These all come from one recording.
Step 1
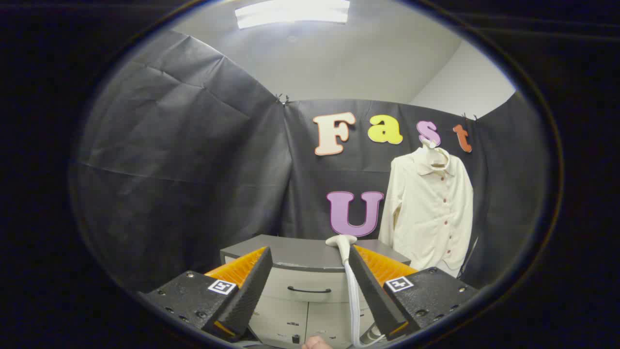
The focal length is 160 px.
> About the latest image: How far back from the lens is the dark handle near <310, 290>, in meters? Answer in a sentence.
It's roughly 0.310m from the lens.
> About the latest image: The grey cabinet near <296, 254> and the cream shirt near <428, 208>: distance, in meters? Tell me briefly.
About 0.487m, straight-line.
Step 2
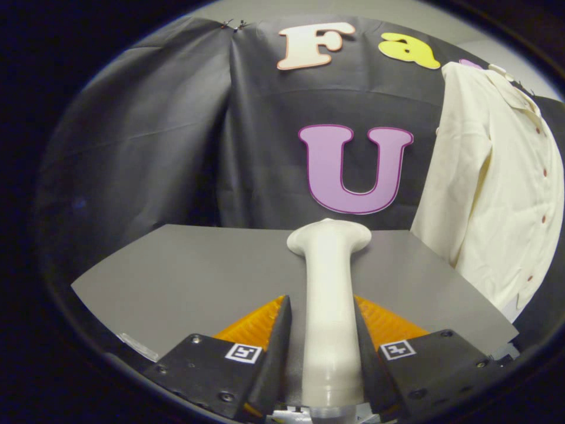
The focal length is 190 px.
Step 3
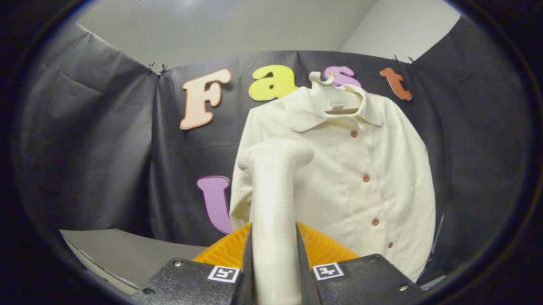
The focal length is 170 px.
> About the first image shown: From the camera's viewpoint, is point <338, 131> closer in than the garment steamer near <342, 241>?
no
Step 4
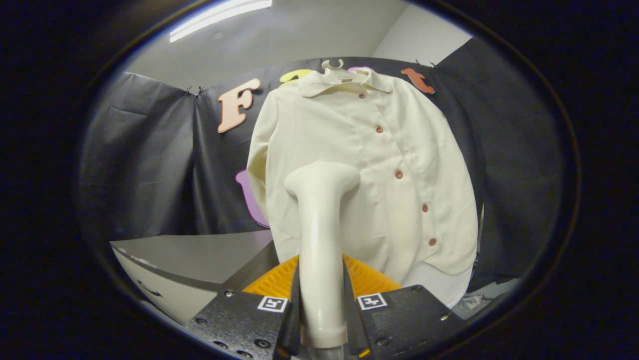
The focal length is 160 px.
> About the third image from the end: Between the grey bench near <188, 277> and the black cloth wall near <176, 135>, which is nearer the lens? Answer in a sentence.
The nearer one is the grey bench.
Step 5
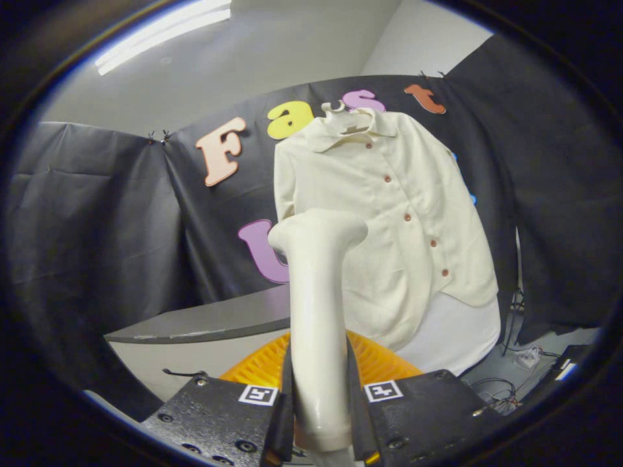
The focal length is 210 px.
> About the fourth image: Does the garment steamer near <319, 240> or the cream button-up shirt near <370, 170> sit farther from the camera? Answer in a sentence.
The cream button-up shirt is more distant.
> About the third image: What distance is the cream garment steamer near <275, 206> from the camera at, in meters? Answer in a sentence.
Its depth is about 0.122m.
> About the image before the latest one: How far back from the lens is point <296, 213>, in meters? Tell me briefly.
0.246m, roughly.
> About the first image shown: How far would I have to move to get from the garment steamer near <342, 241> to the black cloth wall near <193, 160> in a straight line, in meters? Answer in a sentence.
I get 0.576m.
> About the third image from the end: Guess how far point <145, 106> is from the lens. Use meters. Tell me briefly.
Close to 0.666m.
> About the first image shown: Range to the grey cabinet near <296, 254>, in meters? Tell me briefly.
Looks like 0.421m.
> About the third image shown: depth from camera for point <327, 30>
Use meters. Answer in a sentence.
The depth is 1.562m.
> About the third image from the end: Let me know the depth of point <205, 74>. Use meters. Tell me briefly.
Looks like 0.791m.
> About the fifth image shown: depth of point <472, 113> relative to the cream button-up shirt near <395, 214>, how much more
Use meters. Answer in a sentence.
Point <472, 113> is 0.277m farther back.
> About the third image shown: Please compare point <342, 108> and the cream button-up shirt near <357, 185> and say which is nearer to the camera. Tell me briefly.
The cream button-up shirt near <357, 185>.
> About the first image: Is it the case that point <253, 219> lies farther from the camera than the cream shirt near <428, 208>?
yes
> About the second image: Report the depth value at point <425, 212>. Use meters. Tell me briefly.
Estimated at 0.239m.
